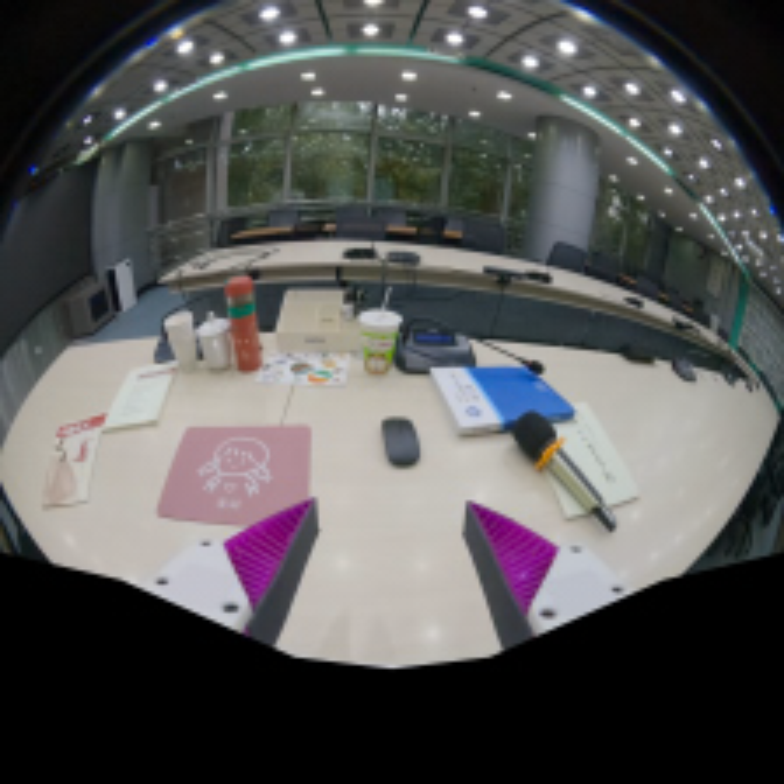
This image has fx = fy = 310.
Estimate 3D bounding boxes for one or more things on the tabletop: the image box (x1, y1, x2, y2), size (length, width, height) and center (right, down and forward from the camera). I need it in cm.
1. black computer mouse: [382, 416, 420, 466]; [9.3, 5.5, 2.4]; [1.3, 8.6, 52.3] cm

